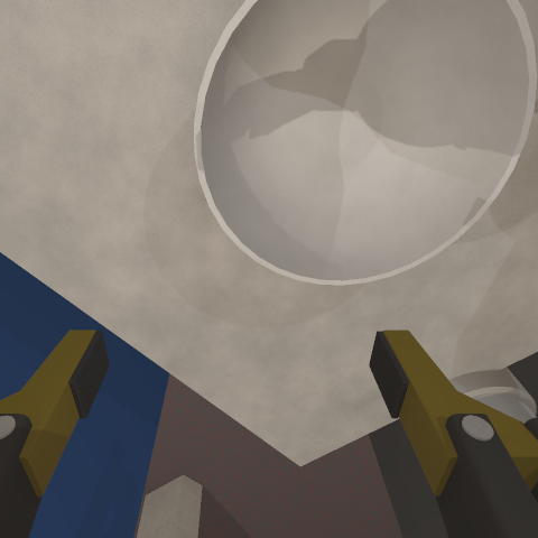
- The bowl at pixel column 361, row 129, left of the hand or right of it?
- For alignment with the bowl at pixel column 361, row 129, the direction of travel is right.
- how should the end effector move to reach the spot at pixel column 498, row 21, relative to itself
- In the end effector's own frame, reaching the spot at pixel column 498, row 21 takes a move of 0.102 metres right, 0.076 metres up and 0.103 metres forward.
- Specify the displacement of the fingertips to the spot at pixel column 497, row 107, resolved along the gripper's left-right, up-down and forward-back axes.
- Expressed in the hand's own frame, the displacement to the spot at pixel column 497, row 107 is 0.116 metres right, 0.045 metres up and 0.110 metres forward.
- lateral delta fingertips to the spot at pixel column 381, row 26
- Lining my fingers up with the spot at pixel column 381, row 26 takes a sideways move of 0.068 metres right.
- Homework: in the wrist camera image, how far above or below the gripper axis is the bowl at pixel column 361, row 129?
- The up/down move of the end effector in its own frame that lines it up with the bowl at pixel column 361, row 129 is 0.030 metres up.
